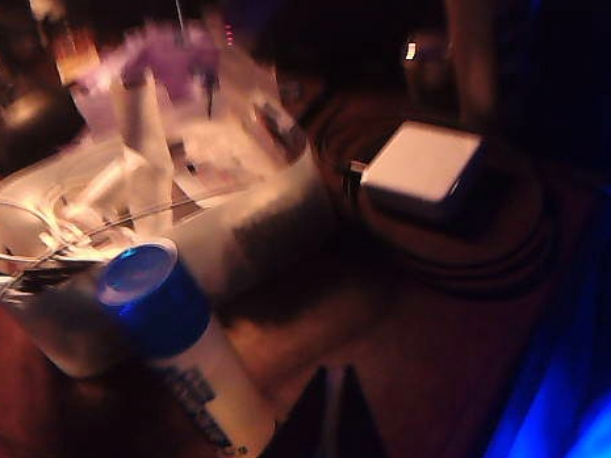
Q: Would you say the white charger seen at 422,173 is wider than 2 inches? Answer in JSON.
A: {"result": true}
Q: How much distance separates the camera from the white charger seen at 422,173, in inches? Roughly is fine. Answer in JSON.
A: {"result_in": 19}
